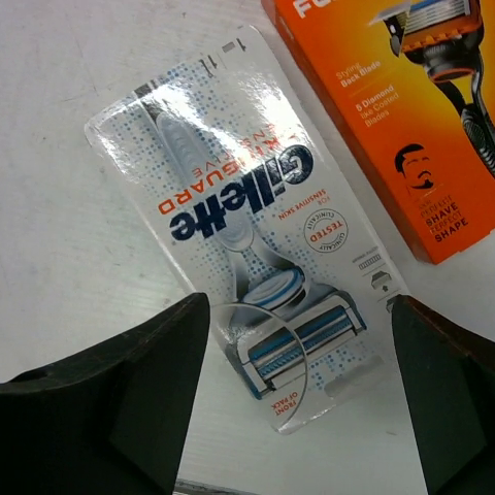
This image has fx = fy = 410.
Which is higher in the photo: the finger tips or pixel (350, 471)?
the finger tips

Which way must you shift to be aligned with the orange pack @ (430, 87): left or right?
right

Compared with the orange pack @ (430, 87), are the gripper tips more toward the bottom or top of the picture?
bottom

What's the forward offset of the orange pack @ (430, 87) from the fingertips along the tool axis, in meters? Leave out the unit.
0.115

